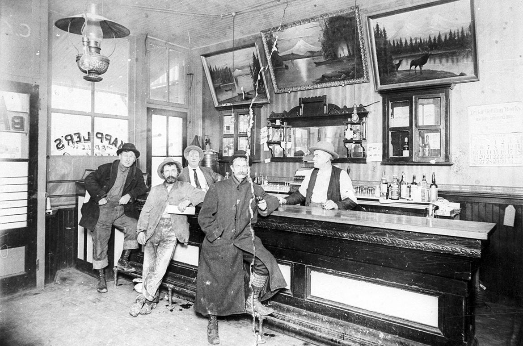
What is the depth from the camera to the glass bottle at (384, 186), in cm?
477.7
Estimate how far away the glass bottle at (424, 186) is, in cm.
447.3
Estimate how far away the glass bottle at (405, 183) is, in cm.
468.8
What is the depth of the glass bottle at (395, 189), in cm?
470.3
